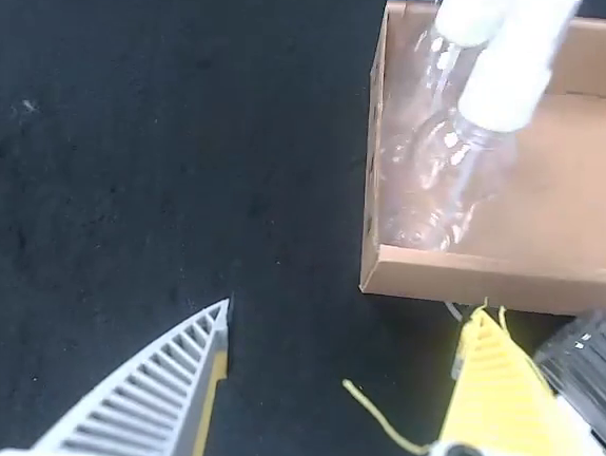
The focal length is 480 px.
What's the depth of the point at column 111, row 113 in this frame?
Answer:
28 cm
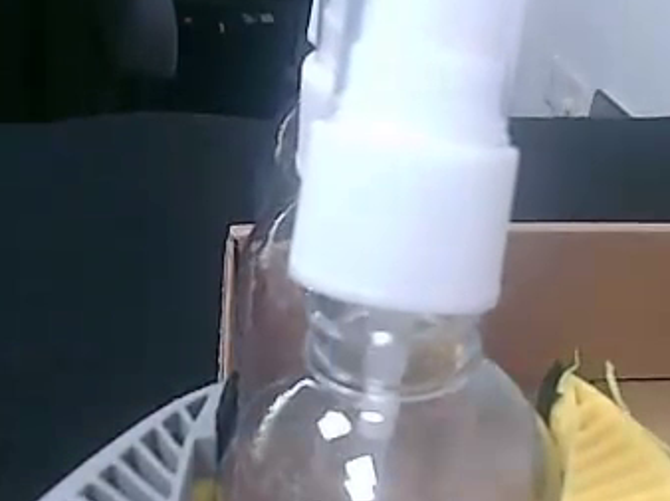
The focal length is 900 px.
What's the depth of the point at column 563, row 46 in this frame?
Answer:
149 cm
